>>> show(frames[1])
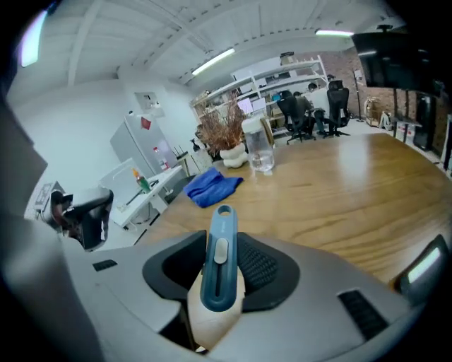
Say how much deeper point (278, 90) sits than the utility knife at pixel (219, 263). 217.2 cm
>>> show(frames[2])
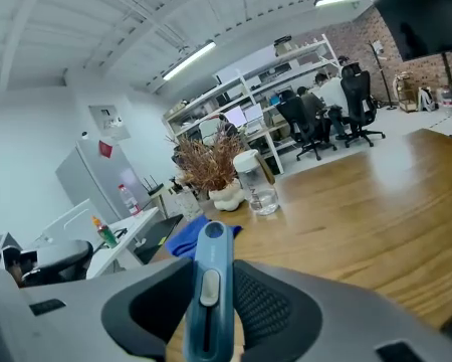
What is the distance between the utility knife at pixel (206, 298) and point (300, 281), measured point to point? 6.4 cm
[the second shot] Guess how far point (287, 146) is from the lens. 288.6 cm
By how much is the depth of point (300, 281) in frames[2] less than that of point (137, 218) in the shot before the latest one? 88.4 cm
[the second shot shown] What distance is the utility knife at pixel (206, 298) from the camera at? 8.9 cm
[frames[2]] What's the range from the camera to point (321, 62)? 237.9 cm
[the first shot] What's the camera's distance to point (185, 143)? 238.1 cm
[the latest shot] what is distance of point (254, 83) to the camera 300.9 cm
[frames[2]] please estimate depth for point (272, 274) 7.6 cm
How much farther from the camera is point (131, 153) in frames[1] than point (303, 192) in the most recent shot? 56.2 cm
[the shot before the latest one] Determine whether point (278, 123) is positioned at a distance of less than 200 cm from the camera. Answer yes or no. no
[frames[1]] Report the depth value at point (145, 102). 138.1 cm
